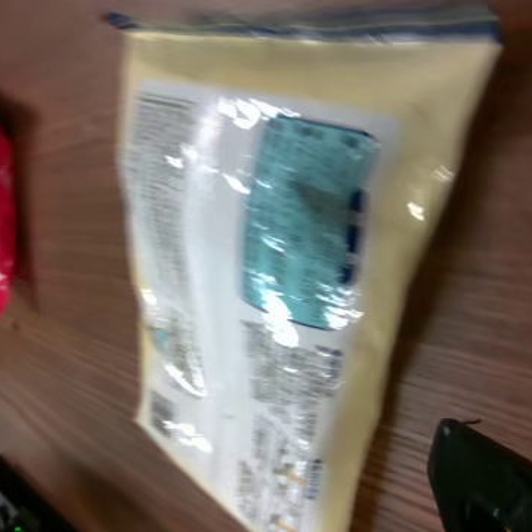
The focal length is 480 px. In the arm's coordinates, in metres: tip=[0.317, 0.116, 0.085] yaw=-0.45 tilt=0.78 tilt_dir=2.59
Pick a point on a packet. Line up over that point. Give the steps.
Packet: at (294, 123)
Going straight down, the gripper lands at: (370, 320)
Error right in the image ≈ -0.027 m
Error up in the image ≈ 0.056 m
Image right, in the arm's axes = (cos(yaw), sin(yaw)) = (cos(-0.45), sin(-0.45)) = (0.900, -0.435)
Image up, in the arm's axes = (-sin(yaw), cos(yaw)) = (0.435, 0.900)
Move = error right * image right + error up * image up = -0.027 * (0.900, -0.435) + 0.056 * (0.435, 0.900) = (0.000, 0.062) m
Target = tip + move = (0.317, 0.116) + (0.000, 0.062) = (0.317, 0.178) m
Distance to move = sqrt(0.000^2 + 0.062^2) = 0.062 m
Lined up before moving (within 0.02 m)? 0.062 >= 0.02, so no
